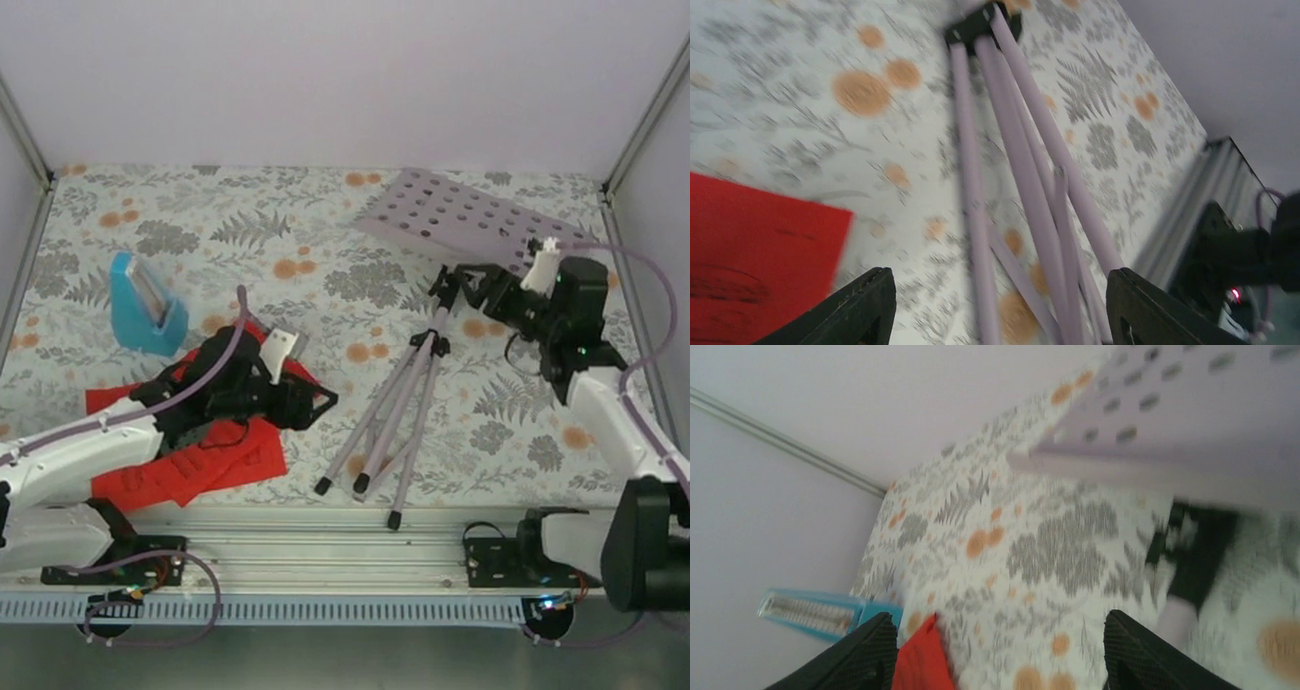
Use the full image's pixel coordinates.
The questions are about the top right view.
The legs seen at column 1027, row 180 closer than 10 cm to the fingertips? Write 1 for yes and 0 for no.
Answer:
0
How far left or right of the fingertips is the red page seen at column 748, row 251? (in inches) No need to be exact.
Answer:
For the red page seen at column 748, row 251: 5 in left.
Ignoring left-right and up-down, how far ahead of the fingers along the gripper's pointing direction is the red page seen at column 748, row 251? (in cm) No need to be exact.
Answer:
Close to 5 cm.
